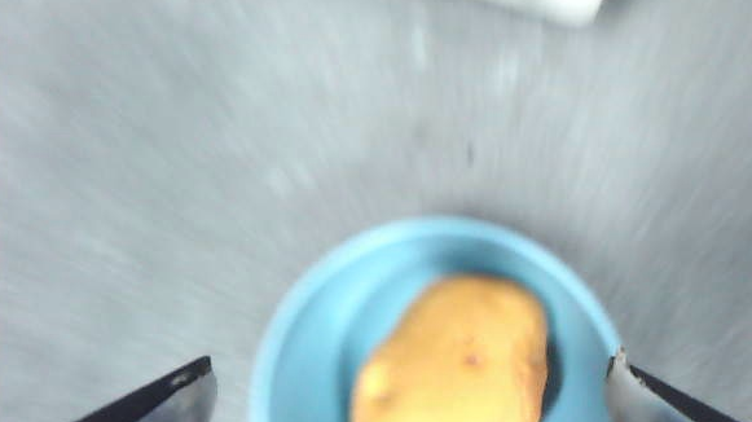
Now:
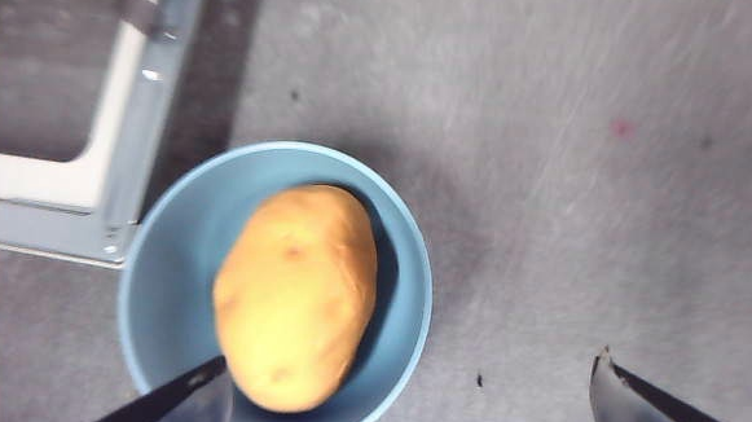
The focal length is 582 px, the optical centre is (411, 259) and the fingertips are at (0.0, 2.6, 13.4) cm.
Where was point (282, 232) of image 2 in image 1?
[463, 334]
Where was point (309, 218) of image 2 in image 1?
[497, 325]
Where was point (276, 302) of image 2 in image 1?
[441, 416]
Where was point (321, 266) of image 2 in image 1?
[502, 387]
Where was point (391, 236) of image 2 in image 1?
[567, 354]
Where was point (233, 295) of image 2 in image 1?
[391, 392]
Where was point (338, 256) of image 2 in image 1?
[521, 380]
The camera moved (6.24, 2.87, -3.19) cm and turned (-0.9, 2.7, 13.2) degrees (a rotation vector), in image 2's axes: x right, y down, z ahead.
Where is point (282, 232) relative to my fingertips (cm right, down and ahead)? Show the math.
Same point in image 1: (463, 334)
Lens distortion: small
With the camera's turn undone = (463, 334) rotated by (0.9, -2.7, -13.2) degrees = (450, 314)
Shift in x = 450 - 282 = 168 px
Pixels from centre = 450 - 411 = 39 px
Depth = (focal length · move right - pixels from centre · move ahead) / shift = (582 · 6.24 - 39 · (-3.19)) / 168 = (3631.68 - (-124.41)) / 168 = 3756.09 / 168 = 22.4 cm
Right of the camera = (x - centre x) · depth / focal length = (282 - 411) · 22.4 / 582 = -5.0 cm
Down from the camera = (y - centre y) · depth / focal length = (232 - 259) · 22.4 / 582 = -1.0 cm
From the fingertips = (right, down, depth) - fingertips = (-5.0, -1.0, 22.4) - (0.0, 2.6, 13.4) = (-5.0, -3.6, 9.0) cm
If I closed now, would that point be between the fingertips? no
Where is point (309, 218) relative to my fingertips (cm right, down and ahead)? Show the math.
Same point in image 1: (497, 325)
Lens distortion: small
With the camera's turn undone = (497, 325) rotated by (0.9, -2.7, -13.2) degrees = (481, 297)
Shift in x = 481 - 309 = 172 px
Pixels from centre = 481 - 411 = 70 px
Depth = (focal length · move right - pixels from centre · move ahead) / shift = (582 · 6.24 - 70 · (-3.19)) / 172 = (3631.68 - (-223.3)) / 172 = 3854.98 / 172 = 22.4 cm
Right of the camera = (x - centre x) · depth / focal length = (309 - 411) · 22.4 / 582 = -3.9 cm
Down from the camera = (y - centre y) · depth / focal length = (218 - 259) · 22.4 / 582 = -1.6 cm
From the fingertips = (right, down, depth) - fingertips = (-3.9, -1.6, 22.4) - (0.0, 2.6, 13.4) = (-3.9, -4.2, 9.0) cm
If I closed now, would that point be between the fingertips? no
